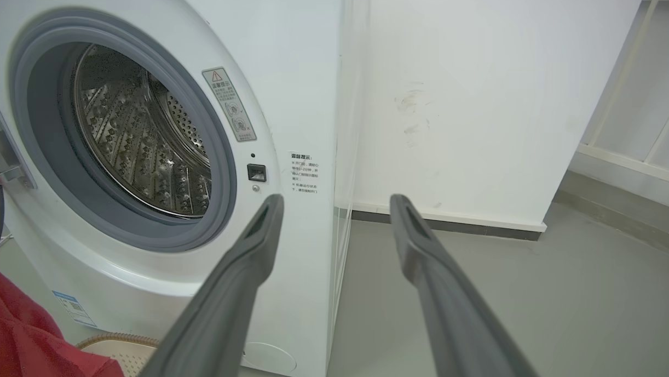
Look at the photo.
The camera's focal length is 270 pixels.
How do the spot at pixel 447,292 and the spot at pixel 240,93 compare, which is closer to the camera?
A. the spot at pixel 447,292 B. the spot at pixel 240,93
Answer: A.
Measure how far the spot at pixel 447,292 and the spot at pixel 161,153 are from each other.
A. 32.3 cm B. 15.8 cm C. 134.1 cm D. 65.8 cm
Answer: D.
Does the spot at pixel 419,270 lie farther from the camera than the spot at pixel 161,153?
A. No B. Yes
Answer: A.
From the camera, how far is the spot at pixel 376,304?
A. 125.4 cm B. 74.5 cm C. 44.2 cm
Answer: B.
The spot at pixel 145,226 — depth?
A. 31.7 cm B. 14.6 cm C. 21.5 cm D. 46.7 cm
Answer: D.
how far away is the spot at pixel 37,75 from the camera in this shot
A. 149.8 cm B. 55.6 cm C. 91.3 cm D. 33.9 cm
Answer: D.
Estimate the real-world distance between the spot at pixel 145,226 and the spot at pixel 376,304.
A. 58.4 cm B. 91.3 cm
Answer: A.
